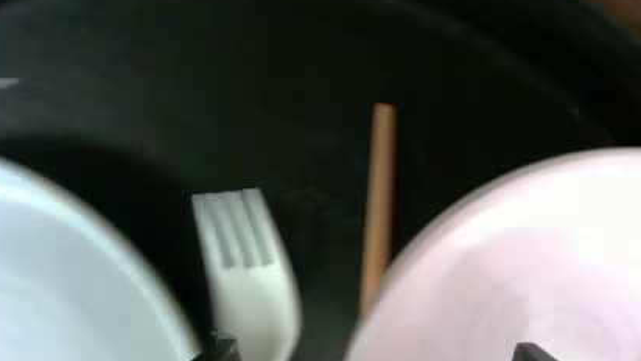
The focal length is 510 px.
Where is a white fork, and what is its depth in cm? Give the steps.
Position in the image: (246, 262)
Opposite edges: (224, 332), (301, 318)
Size in pixels = √((301 − 224)² + (332 − 318)²) = 78 px
Actual size ≈ 2.4 cm
Distance from the camera = focal length × actual size ÷ size in pixels = 510 × 2.4 ÷ 78 = 15.7 cm
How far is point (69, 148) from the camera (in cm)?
16.5
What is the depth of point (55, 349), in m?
0.166
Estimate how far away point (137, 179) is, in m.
0.164
